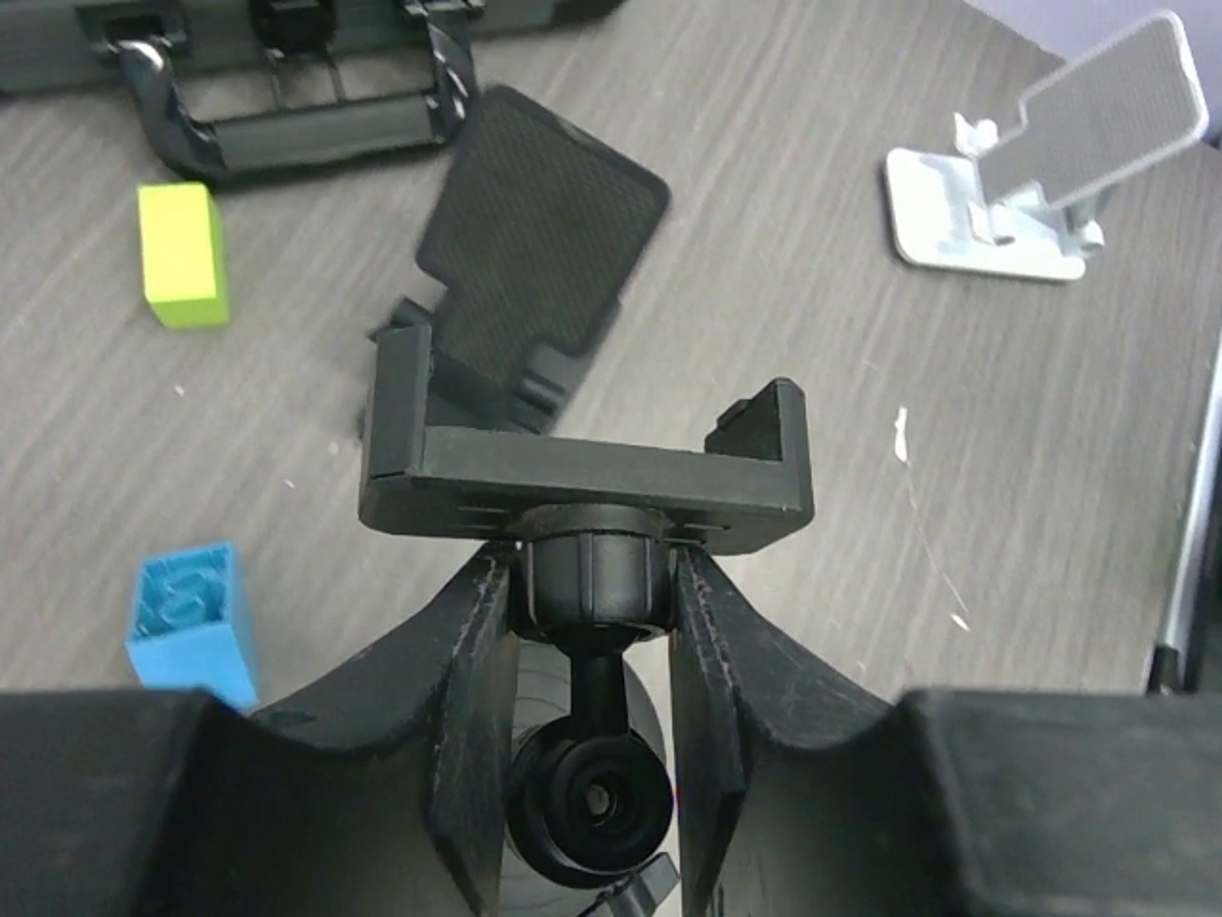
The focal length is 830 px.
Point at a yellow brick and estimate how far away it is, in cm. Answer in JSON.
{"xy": [184, 253], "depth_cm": 31.4}
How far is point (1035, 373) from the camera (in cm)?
41.8
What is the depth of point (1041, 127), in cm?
38.1
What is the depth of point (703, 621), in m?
0.10
